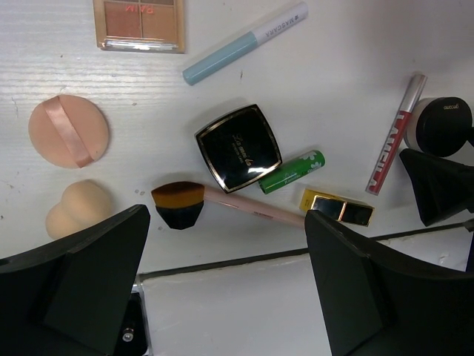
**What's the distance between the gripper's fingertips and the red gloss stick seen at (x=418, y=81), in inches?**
It's 10.8 in.

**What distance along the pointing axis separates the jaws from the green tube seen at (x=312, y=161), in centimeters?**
About 11.2 cm, forward only.

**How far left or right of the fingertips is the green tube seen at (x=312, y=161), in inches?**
Maybe 3.1 in to the right.

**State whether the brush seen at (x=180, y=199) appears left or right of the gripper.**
Pretty sure it's left.

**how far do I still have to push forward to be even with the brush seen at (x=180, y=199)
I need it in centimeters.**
Close to 6.6 cm.

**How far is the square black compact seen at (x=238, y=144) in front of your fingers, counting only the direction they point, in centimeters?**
The square black compact seen at (x=238, y=144): 10.7 cm.

